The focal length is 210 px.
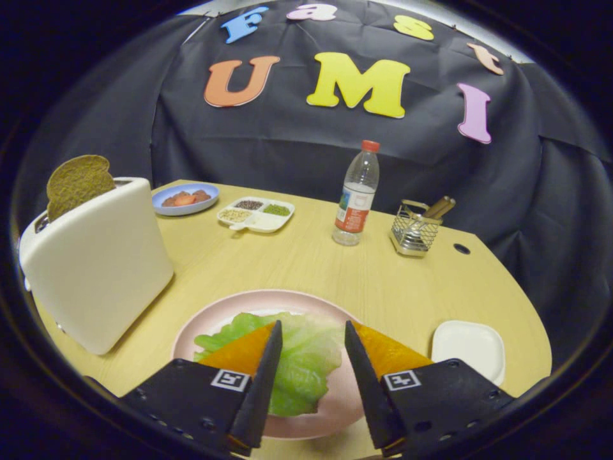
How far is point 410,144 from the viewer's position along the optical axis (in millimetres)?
621

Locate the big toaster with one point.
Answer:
(98,268)

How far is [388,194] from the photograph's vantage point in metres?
0.727

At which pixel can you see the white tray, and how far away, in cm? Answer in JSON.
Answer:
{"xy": [468, 348], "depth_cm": 16.7}

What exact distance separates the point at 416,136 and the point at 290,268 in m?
0.688

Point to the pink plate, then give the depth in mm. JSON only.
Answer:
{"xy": [207, 320], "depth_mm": 188}

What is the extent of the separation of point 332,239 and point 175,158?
0.820 metres

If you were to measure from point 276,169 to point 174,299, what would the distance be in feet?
2.059

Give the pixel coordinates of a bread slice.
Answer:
[78, 182]

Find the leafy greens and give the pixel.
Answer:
[306,358]

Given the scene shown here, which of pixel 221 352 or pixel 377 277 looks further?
pixel 377 277

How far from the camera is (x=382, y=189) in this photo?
2.367ft

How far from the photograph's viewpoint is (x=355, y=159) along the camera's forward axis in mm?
353

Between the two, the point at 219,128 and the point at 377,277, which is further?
the point at 219,128

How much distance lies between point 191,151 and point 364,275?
2.787ft

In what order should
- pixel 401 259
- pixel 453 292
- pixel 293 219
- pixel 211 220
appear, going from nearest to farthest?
pixel 453 292, pixel 401 259, pixel 211 220, pixel 293 219

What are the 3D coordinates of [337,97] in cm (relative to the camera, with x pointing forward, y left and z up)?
(58.6, -10.0, 55.1)

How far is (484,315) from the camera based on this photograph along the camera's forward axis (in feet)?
0.767

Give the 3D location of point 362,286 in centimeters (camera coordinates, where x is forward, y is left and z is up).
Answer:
(31.1, -8.9, -10.4)

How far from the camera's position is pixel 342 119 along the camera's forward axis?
62.5 centimetres

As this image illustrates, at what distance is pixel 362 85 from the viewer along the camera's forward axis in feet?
1.786

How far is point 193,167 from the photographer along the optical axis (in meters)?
0.751
